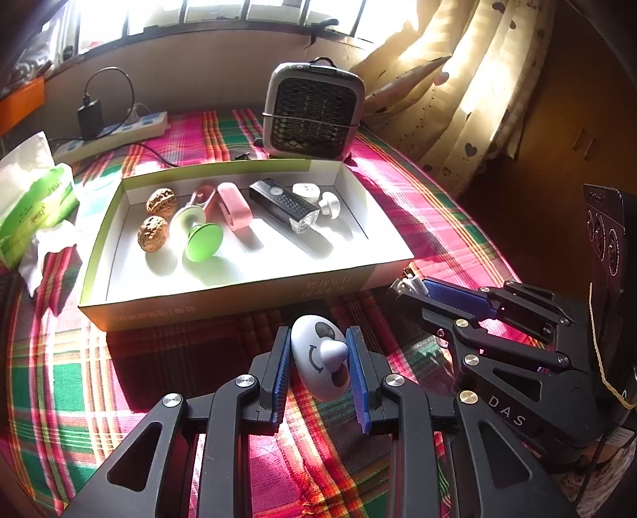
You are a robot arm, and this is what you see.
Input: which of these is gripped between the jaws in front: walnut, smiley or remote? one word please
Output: smiley
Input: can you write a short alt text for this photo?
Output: a robot gripper holds a small white smiley-faced object above a plaid tablecloth, near a shallow box of odds and ends.
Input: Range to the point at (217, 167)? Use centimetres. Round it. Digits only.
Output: 21
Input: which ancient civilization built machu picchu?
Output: machu picchu was built by the inca in the 15th century.
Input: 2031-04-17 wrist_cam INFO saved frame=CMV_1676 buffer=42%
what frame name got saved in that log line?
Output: the saved frame was CMV_1676.
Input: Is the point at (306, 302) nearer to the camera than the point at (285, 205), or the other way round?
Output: point at (306, 302)
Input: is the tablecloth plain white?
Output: no, it's colourful plaid
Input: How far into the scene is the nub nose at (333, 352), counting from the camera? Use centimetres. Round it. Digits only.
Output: 10
